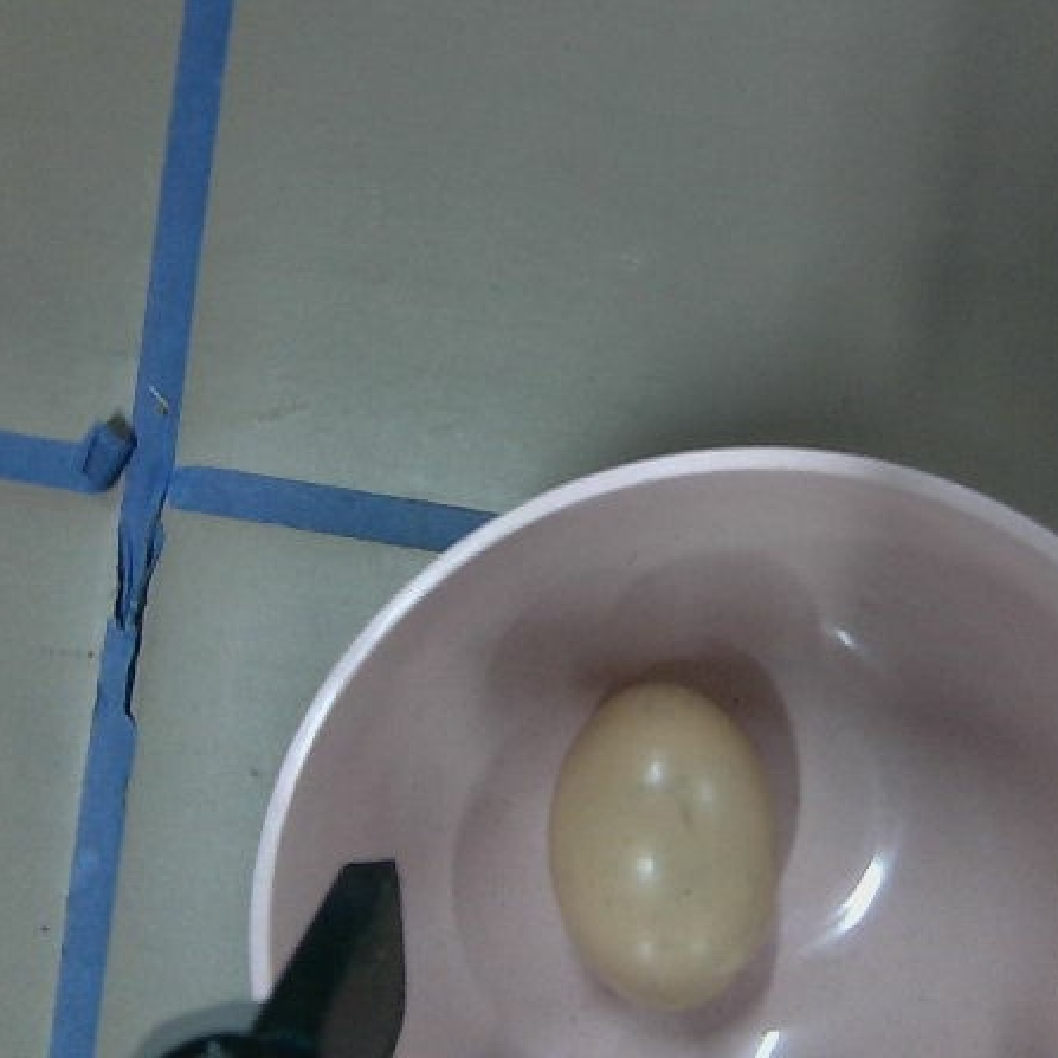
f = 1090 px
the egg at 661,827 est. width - 4.0 centimeters.
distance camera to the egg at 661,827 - 19.0 centimeters.
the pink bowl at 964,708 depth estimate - 20.5 centimeters.
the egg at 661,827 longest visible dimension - 5.6 centimeters.
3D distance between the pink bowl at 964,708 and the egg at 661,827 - 6.2 centimeters.
